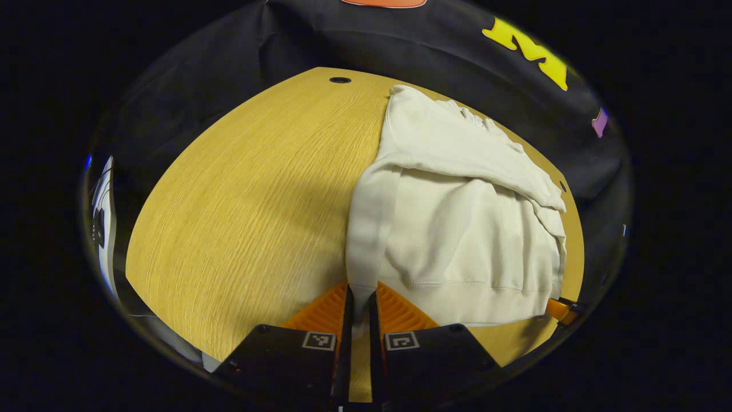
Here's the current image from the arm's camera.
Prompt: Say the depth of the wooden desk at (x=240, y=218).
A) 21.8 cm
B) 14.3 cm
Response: B) 14.3 cm

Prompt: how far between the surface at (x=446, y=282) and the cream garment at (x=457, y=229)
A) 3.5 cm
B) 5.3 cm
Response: B) 5.3 cm

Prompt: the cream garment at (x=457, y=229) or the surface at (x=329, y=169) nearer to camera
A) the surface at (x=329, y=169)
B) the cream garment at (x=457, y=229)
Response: B) the cream garment at (x=457, y=229)

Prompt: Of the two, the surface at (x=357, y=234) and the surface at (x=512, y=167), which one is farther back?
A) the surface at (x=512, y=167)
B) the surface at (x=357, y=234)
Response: A) the surface at (x=512, y=167)

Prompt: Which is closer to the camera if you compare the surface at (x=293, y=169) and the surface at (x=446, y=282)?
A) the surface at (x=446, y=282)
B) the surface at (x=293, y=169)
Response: A) the surface at (x=446, y=282)

